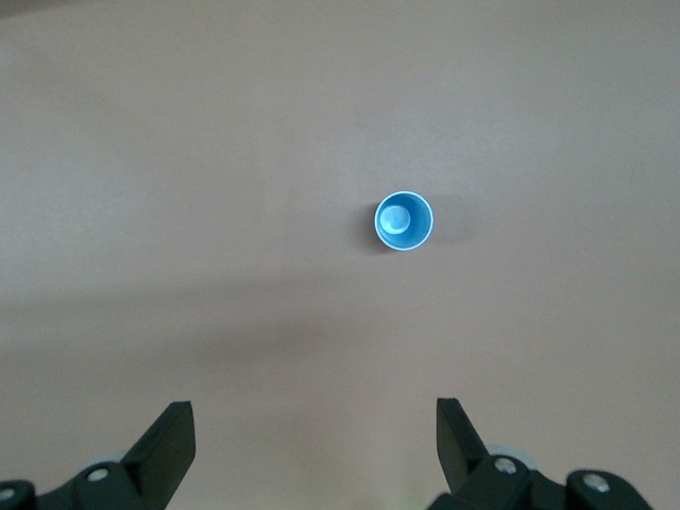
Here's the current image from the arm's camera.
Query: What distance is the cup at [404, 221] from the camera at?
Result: 25.8 inches
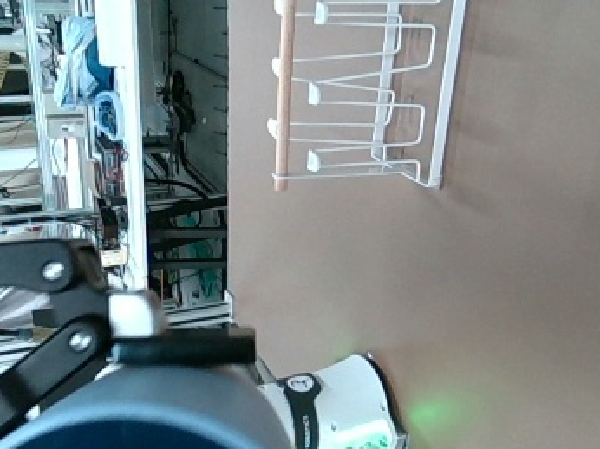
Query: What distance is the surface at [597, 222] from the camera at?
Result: 23.2 inches
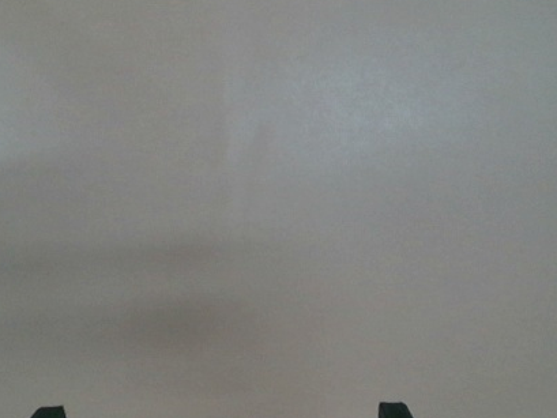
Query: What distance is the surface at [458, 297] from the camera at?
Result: 26.8 inches
